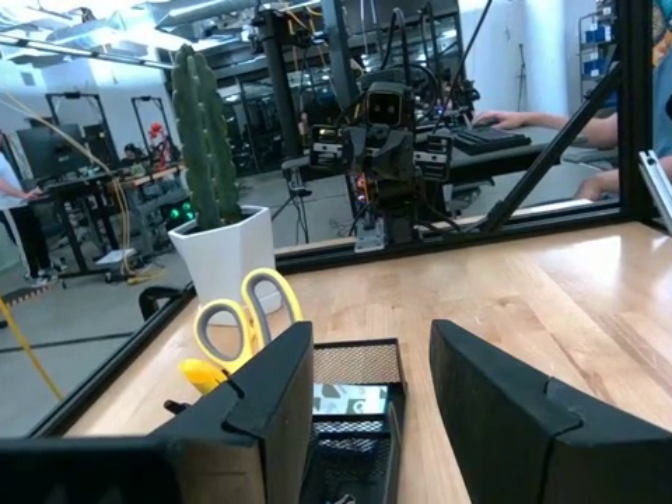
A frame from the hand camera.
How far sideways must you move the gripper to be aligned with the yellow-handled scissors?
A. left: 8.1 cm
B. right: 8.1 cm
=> A. left: 8.1 cm
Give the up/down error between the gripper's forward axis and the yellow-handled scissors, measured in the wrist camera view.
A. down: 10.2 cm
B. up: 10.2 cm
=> A. down: 10.2 cm
